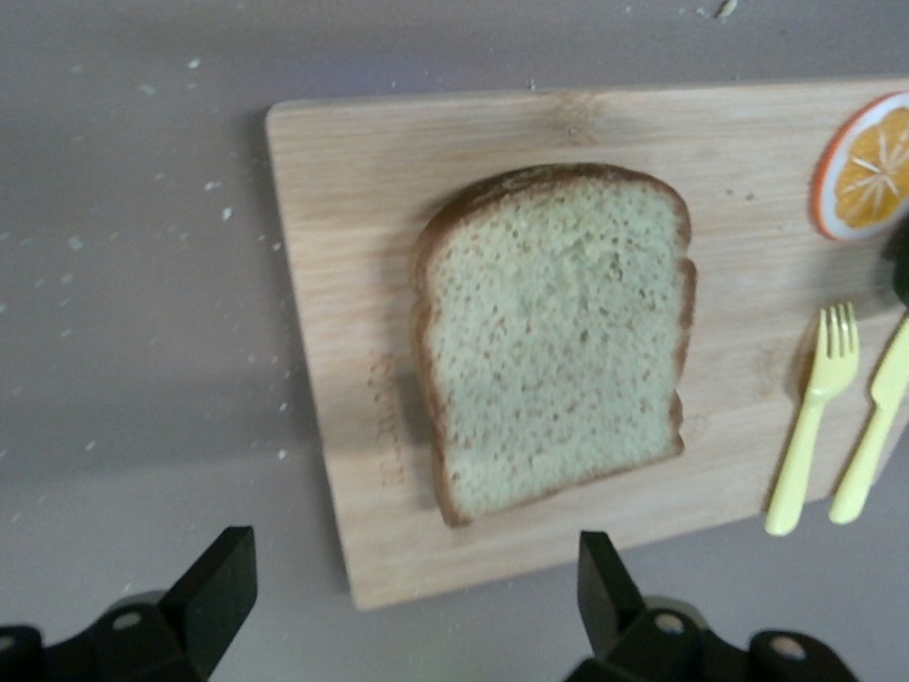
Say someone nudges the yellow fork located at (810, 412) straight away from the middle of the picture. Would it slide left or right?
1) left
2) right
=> 2) right
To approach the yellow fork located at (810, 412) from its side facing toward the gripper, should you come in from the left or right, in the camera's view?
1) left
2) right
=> 1) left
